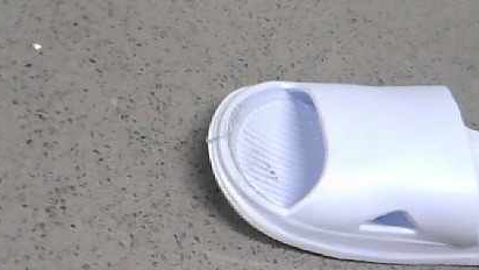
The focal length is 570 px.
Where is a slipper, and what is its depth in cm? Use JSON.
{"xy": [369, 173], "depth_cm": 25.9}
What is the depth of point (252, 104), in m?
0.28
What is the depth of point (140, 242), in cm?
24.6
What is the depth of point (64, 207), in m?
0.24
